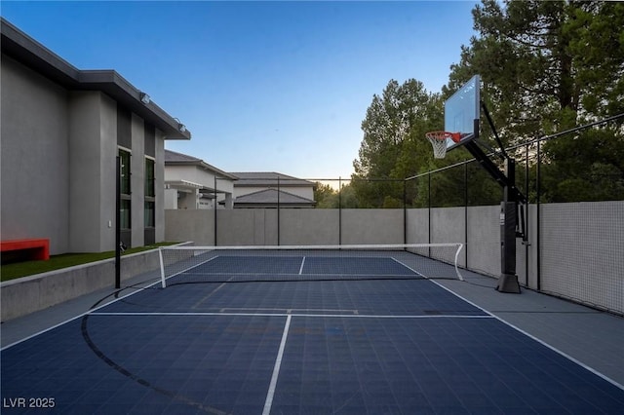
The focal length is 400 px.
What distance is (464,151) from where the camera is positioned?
19.2m

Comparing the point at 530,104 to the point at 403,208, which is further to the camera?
the point at 403,208

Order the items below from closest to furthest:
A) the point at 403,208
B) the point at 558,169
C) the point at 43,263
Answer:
the point at 43,263 < the point at 558,169 < the point at 403,208

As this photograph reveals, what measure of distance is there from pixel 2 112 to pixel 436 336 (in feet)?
36.1

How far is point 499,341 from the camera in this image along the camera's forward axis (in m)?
6.02

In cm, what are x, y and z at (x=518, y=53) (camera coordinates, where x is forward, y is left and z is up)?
(1630, -844, 633)

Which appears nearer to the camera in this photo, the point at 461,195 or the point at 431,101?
the point at 461,195

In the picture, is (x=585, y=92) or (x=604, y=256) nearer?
(x=604, y=256)

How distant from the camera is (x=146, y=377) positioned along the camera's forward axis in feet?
15.3

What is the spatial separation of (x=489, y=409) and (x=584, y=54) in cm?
1254

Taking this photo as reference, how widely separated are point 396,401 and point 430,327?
2.90 metres

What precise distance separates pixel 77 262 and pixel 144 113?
301 inches

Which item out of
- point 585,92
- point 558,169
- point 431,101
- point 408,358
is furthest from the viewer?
point 431,101

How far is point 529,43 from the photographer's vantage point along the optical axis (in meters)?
16.2

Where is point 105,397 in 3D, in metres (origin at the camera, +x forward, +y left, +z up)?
(4.15, 2.15, -1.99)

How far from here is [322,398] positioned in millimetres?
4137

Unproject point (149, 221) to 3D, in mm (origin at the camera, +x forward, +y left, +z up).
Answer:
(17250, 7036, -613)

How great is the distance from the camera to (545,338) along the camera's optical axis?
6.16 meters

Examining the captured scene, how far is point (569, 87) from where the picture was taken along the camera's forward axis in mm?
15367

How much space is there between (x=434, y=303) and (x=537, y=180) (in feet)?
12.8

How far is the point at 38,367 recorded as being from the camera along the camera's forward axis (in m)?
4.94

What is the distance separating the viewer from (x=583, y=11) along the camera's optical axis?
13.0 m

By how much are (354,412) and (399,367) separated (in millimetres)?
1325
